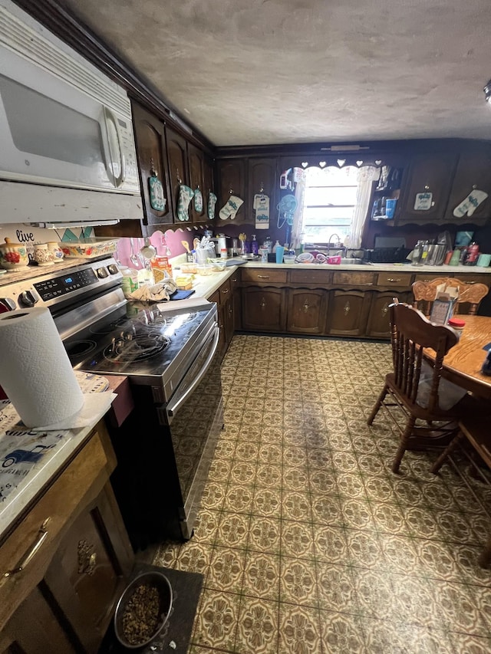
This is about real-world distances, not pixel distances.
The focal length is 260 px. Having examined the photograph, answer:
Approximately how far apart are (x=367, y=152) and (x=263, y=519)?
11.0 feet

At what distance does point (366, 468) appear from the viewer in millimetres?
1570

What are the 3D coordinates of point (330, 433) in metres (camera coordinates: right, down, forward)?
(0.59, 0.75, 1.83)

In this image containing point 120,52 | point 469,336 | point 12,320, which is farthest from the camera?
point 469,336

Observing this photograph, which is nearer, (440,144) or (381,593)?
(381,593)

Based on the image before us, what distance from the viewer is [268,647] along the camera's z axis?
93 centimetres

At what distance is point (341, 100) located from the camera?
1.73 meters

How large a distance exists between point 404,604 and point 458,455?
0.98 meters

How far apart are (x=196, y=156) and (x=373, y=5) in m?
1.74

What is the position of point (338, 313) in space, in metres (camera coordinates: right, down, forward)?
(1.08, -0.16, 3.05)

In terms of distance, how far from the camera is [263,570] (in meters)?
1.13

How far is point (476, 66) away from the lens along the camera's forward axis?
1.30 meters

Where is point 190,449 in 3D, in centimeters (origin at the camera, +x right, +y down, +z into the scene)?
(-25, 56, 121)

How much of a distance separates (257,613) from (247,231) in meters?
3.41

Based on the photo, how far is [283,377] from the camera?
8.02ft

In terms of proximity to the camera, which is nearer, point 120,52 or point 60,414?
point 60,414

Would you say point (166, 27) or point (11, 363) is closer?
point (11, 363)

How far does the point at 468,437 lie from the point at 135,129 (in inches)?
88.1

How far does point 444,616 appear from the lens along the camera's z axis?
998mm

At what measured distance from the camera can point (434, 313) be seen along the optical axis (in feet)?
5.35

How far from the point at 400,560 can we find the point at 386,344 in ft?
7.42

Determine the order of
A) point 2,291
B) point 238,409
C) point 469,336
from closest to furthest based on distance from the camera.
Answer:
point 2,291
point 469,336
point 238,409

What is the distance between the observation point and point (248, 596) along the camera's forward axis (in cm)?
106
